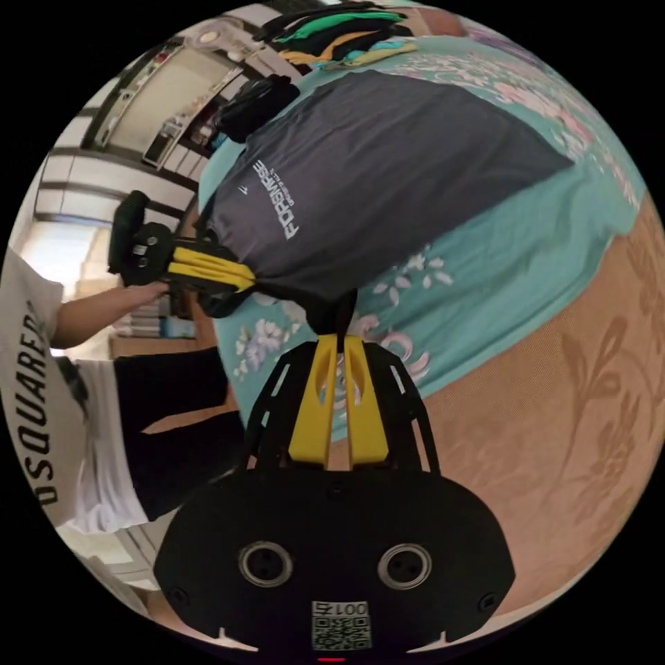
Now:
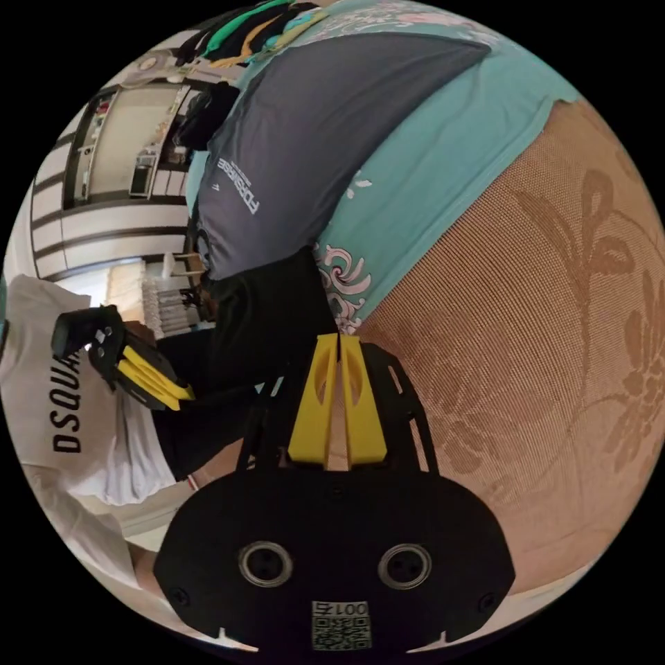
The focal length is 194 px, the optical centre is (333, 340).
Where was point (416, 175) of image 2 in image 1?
[496, 287]
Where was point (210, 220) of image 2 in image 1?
[227, 224]
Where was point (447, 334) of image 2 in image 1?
[478, 435]
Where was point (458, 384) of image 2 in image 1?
[474, 472]
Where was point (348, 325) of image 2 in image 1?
hidden
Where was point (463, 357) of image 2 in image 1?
[484, 453]
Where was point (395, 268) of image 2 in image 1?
[452, 370]
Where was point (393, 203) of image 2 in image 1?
[468, 307]
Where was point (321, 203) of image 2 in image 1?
[389, 271]
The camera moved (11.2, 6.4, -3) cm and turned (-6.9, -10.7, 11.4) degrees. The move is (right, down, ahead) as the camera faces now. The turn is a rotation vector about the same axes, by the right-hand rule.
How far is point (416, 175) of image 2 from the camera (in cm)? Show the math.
Match in image 1: (496, 287)
Lens distortion: too large to triangulate
Depth: about 16.2 cm
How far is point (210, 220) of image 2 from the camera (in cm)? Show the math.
Match in image 1: (227, 224)
Lens distortion: too large to triangulate
Depth: about 45.7 cm
